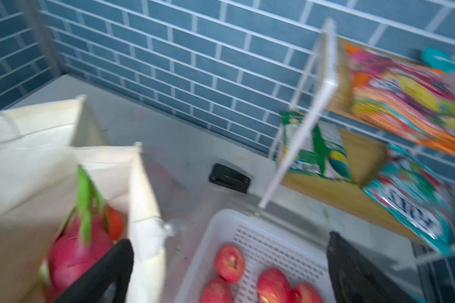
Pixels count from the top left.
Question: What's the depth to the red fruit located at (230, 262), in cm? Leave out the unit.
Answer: 36.9

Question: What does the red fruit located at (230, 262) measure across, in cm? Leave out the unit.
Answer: 5.4

